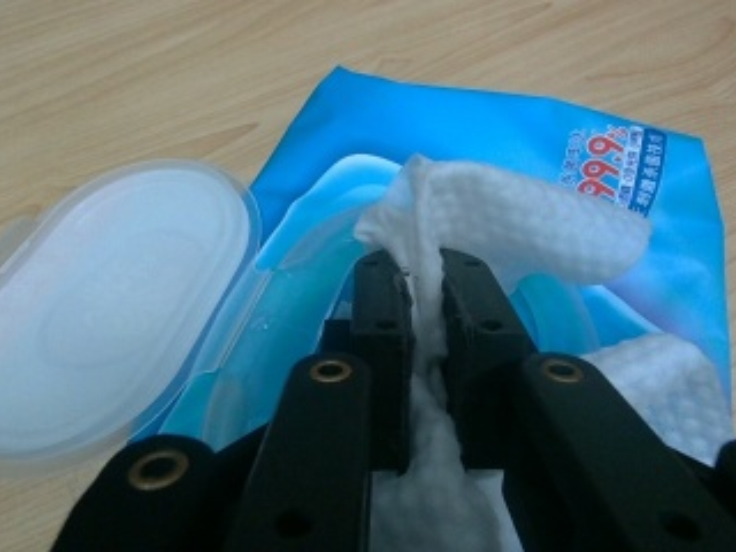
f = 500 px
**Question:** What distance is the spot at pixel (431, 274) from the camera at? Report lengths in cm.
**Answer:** About 9.8 cm.

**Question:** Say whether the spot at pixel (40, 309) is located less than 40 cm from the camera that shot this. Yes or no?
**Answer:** yes

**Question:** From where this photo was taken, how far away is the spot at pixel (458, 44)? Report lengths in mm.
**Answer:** Looks like 255 mm.

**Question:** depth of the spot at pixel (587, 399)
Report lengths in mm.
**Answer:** The spot at pixel (587, 399) sits about 64 mm away.

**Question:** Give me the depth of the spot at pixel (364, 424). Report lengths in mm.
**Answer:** Approximately 61 mm.

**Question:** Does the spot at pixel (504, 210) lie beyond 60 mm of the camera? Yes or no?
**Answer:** yes

